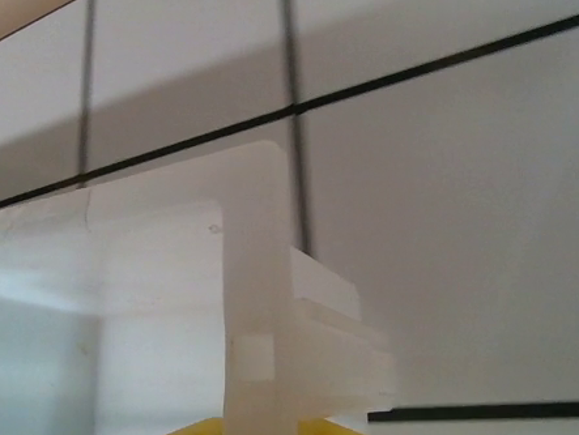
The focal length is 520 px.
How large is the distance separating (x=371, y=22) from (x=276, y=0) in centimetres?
4.1

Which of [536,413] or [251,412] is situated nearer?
[251,412]

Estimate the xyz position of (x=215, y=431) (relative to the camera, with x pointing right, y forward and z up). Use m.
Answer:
(-0.012, 0.079, -0.034)

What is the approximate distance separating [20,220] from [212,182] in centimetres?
4.7

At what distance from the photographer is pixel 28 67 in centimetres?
25.5

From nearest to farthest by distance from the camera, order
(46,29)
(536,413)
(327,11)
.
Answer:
(536,413) < (327,11) < (46,29)

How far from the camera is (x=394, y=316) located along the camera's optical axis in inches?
5.73

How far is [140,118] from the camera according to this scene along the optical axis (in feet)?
0.690

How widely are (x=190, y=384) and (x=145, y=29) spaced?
0.154 metres

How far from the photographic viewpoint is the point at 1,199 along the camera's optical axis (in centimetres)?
23.6

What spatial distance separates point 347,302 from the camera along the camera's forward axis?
0.145 m

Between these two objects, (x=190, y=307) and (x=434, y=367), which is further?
(x=190, y=307)

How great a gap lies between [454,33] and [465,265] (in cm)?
7.1

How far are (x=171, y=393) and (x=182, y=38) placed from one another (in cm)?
14.0

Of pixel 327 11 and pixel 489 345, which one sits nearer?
pixel 489 345

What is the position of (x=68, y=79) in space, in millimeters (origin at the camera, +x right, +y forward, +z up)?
(-103, 238, 65)

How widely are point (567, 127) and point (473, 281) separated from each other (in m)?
0.047

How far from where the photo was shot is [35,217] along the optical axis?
10.0 cm

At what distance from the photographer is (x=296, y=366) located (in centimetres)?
7.5

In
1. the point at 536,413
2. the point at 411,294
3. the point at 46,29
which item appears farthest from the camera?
the point at 46,29

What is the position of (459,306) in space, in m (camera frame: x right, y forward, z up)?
(0.045, 0.139, -0.024)

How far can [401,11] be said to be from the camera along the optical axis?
17.3 cm

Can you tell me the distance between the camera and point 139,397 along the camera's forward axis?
0.158 meters
